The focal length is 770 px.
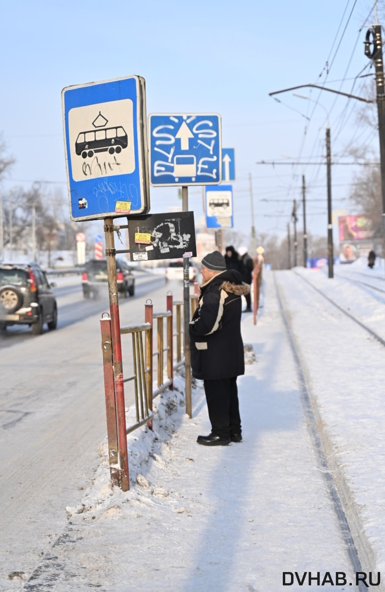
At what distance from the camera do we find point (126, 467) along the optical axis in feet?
17.5

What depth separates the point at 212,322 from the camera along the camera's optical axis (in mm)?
6750

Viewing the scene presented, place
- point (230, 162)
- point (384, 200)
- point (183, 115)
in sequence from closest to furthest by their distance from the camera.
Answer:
point (183, 115), point (230, 162), point (384, 200)

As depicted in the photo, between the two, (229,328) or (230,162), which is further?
(230,162)

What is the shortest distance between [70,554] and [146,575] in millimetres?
539

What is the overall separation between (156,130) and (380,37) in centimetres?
1508

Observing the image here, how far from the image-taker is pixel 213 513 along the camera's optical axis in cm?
522

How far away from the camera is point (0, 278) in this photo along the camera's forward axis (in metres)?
18.4

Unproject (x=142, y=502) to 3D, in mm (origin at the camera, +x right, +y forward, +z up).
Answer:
(-340, 5242, -1398)

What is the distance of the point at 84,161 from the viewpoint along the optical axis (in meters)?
5.47

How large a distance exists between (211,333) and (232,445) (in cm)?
116

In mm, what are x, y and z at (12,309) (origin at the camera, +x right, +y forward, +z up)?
(-4190, 18000, -317)

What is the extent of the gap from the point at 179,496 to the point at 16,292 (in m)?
13.3

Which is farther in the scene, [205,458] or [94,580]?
[205,458]

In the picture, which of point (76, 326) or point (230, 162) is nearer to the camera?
point (230, 162)

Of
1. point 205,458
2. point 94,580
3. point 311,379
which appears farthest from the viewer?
point 311,379

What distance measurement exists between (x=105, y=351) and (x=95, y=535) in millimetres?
1290

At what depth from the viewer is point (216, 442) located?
23.4 ft

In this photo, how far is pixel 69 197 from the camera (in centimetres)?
555

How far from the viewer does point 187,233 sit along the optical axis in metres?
6.42

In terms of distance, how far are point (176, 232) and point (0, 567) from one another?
2.96 meters

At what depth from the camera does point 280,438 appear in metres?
7.49

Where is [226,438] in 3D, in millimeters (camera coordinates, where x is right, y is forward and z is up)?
(309, 7129, -1314)
